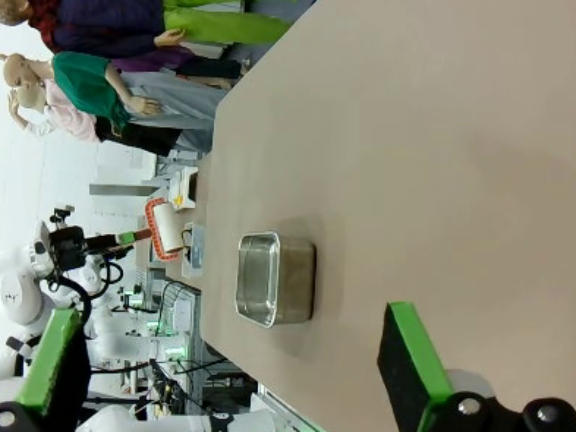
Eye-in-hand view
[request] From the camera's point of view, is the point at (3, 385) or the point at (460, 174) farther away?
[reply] point at (3, 385)
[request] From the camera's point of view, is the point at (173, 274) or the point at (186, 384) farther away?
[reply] point at (173, 274)
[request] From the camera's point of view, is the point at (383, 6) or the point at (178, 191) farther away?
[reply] point at (178, 191)
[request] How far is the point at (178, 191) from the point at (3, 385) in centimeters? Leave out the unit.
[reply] 181
